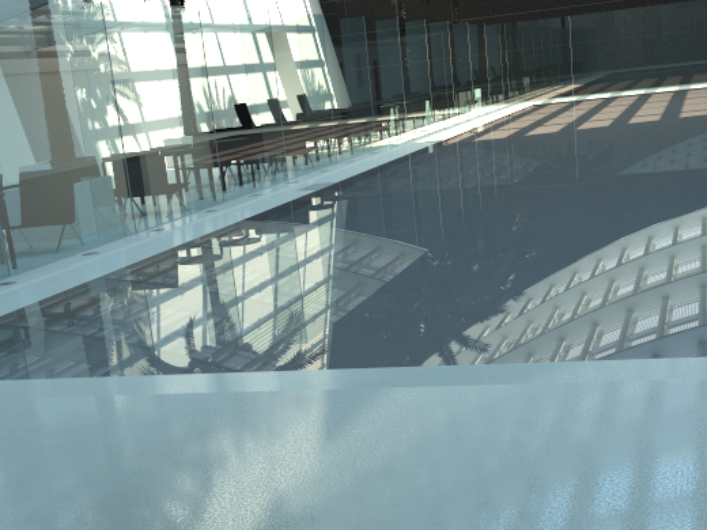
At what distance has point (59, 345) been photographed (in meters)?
8.17

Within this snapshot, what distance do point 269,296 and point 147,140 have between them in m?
6.14

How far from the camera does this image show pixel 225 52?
1743 cm

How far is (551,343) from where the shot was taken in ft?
22.1

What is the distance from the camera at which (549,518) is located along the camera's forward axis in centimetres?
400

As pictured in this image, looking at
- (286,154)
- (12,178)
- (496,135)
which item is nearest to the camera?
(12,178)

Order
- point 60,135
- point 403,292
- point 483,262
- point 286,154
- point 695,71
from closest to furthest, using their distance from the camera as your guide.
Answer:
point 403,292
point 483,262
point 60,135
point 286,154
point 695,71

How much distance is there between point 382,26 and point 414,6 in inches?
726

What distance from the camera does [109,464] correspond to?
5144mm

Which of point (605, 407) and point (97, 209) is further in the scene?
point (97, 209)

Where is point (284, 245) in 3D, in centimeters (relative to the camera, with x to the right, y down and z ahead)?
(-70, -19, 1214)

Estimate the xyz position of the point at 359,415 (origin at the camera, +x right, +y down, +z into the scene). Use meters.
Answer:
(0.03, 0.70, 5.51)

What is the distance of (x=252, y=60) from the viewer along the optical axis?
1845cm

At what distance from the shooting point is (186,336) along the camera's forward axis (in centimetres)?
803

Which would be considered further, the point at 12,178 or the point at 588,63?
the point at 588,63

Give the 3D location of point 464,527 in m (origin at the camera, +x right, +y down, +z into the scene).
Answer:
(0.38, 0.90, 3.99)

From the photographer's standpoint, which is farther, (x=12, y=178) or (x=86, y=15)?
(x=86, y=15)

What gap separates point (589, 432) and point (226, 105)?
13088 mm

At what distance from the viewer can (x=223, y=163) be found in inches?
673

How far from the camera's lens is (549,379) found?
231 inches

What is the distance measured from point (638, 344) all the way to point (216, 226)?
8.67 meters

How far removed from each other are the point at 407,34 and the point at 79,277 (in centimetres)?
1811

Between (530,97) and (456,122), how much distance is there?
10.0 m
